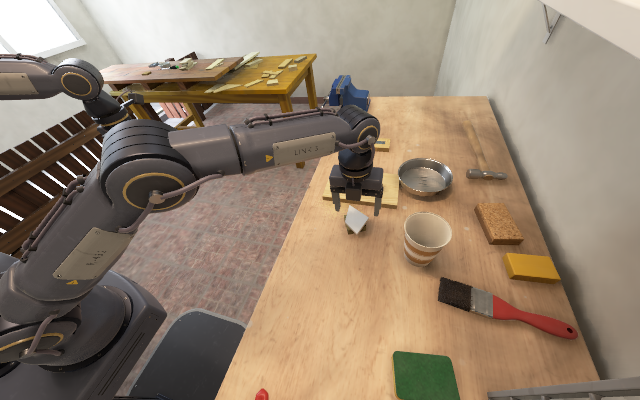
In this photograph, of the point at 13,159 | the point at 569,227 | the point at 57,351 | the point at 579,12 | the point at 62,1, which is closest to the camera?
the point at 579,12

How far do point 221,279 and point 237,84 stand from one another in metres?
1.476

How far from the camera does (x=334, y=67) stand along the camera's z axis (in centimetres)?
272.0

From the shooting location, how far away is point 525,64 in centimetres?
73.9

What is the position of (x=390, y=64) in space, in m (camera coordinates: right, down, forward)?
(0.790, -1.519, 2.534)

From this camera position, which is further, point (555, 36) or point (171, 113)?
point (171, 113)

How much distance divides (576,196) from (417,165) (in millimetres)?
353

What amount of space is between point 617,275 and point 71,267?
2.661 feet

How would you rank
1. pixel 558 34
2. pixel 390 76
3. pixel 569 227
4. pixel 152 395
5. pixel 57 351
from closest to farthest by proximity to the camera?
1. pixel 57 351
2. pixel 569 227
3. pixel 558 34
4. pixel 152 395
5. pixel 390 76

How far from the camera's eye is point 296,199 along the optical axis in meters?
1.946

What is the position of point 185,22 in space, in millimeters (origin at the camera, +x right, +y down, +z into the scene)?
(-1673, -2208, 2812)

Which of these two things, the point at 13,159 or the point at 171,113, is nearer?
the point at 13,159

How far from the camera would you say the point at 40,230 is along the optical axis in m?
0.289

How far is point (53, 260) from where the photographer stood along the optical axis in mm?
280

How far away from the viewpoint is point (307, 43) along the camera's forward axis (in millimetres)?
2609

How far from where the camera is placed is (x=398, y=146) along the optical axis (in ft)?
2.741

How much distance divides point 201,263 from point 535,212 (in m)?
1.820

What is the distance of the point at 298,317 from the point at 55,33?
4611 mm

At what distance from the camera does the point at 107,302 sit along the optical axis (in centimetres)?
45.5

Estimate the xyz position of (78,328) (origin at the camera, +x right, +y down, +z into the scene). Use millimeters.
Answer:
(-423, 225, 396)

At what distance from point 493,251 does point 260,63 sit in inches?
89.95

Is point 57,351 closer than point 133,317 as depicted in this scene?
Yes

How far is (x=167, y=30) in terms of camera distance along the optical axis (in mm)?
2949
